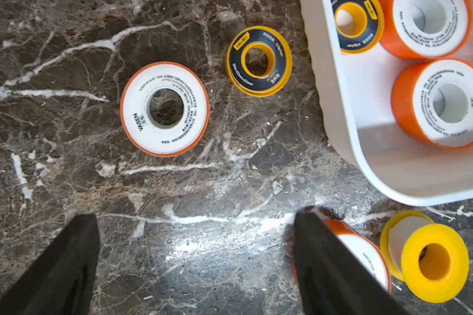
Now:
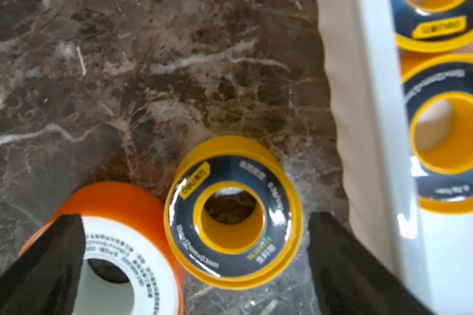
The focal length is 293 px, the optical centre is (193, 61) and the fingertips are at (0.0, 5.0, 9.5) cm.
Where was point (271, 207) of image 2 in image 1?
[277, 55]
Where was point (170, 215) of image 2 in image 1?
[229, 58]
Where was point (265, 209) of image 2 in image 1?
[275, 55]
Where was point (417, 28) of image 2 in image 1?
out of view
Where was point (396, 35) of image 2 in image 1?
out of view
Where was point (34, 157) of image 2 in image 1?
[154, 39]
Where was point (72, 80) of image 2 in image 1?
out of view
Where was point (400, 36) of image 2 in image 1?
out of view
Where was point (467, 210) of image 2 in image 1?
[359, 52]
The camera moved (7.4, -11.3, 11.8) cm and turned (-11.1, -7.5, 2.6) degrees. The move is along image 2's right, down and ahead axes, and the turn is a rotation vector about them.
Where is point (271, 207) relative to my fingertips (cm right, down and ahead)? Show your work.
Match in image 1: (277, 55)
Lens distortion: small
Corrected for the turn = (277, 55) rotated by (11.1, 7.5, -2.6) degrees = (321, -10)
Disparity in y = -10 − 207 = -217 px
Pixels from centre = -10 − 61 = -71 px
Depth = (focal length × move down − pixels from centre × move ahead) / disparity = (293 × (-11.3) − (-71) × 11.8) / (-217) = (-3310.9 − (-837.8)) / (-217) = -2473.1 / (-217) = 11.4 cm
Right of the camera ≈ 3.0 cm
Down from the camera ≈ 5.3 cm
From the fingertips = (right, down, depth) − fingertips = (3.0, 5.3, 11.4) − (0.0, 5.0, 9.5) = (3.0, 0.3, 1.9) cm
Between the fingers? no
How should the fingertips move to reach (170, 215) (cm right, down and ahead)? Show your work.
Match in image 1: (229, 58)
Lens distortion: small
Corrected for the turn = (229, 58) rotated by (11.1, 7.5, -2.6) degrees = (269, -3)
Disparity in y = -3 − 215 = -218 px
Pixels from centre = -3 − 61 = -64 px
Depth = (focal length × move down − pixels from centre × move ahead) / disparity = (293 × (-11.3) − (-64) × 11.8) / (-218) = (-3310.9 − (-755.2)) / (-218) = -2555.7 / (-218) = 11.7 cm
Right of the camera ≈ -0.9 cm
Down from the camera ≈ 5.8 cm
From the fingertips = (right, down, depth) − fingertips = (-0.9, 5.8, 11.7) − (0.0, 5.0, 9.5) = (-0.9, 0.8, 2.2) cm
Between the fingers? no
